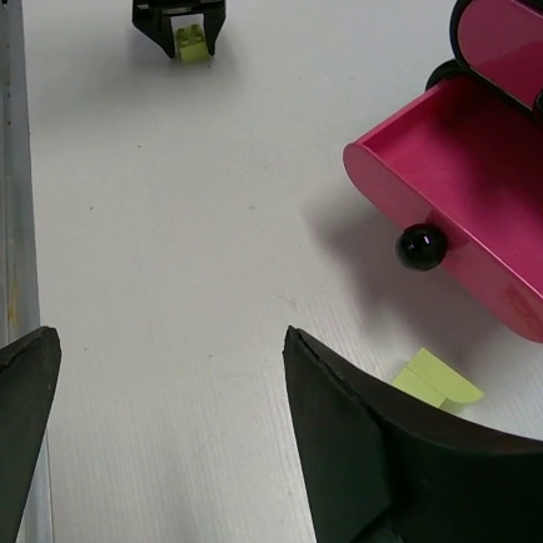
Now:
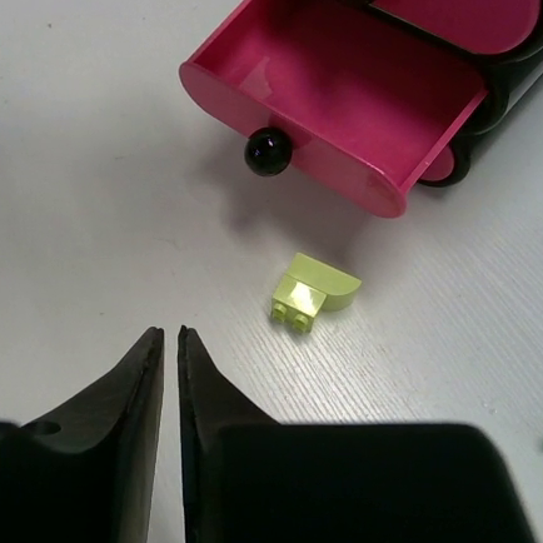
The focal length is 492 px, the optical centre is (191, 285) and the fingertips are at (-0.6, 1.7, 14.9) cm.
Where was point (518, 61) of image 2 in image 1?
out of view
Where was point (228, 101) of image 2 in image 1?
[388, 188]
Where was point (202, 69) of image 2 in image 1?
[369, 152]
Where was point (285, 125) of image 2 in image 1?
[445, 225]
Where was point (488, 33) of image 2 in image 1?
out of view
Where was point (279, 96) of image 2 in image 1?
[439, 194]
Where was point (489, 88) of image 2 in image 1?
out of view
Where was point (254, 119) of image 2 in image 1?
[413, 212]
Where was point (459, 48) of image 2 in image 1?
out of view
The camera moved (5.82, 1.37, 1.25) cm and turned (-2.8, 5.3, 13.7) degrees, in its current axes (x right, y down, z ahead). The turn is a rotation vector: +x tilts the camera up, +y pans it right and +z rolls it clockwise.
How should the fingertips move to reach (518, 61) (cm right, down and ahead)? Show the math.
Same point in image 1: out of view, so can't triangulate
Estimated depth ≈ 26.4 cm
Right of the camera ≈ 17.8 cm
Down from the camera ≈ -12.2 cm
Offset = (right, down, depth) − fingertips = (17.8, -12.2, 26.4) − (-0.6, 1.7, 14.9) = (18.4, -13.9, 11.5) cm
Is that point where the fingertips would close? no
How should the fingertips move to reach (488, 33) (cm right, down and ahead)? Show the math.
Same point in image 1: out of view, so can't triangulate
Estimated depth ≈ 25.2 cm
Right of the camera ≈ 15.4 cm
Down from the camera ≈ -13.1 cm
Offset = (right, down, depth) − fingertips = (15.4, -13.1, 25.2) − (-0.6, 1.7, 14.9) = (16.0, -14.8, 10.3) cm
Is that point where the fingertips would close? no
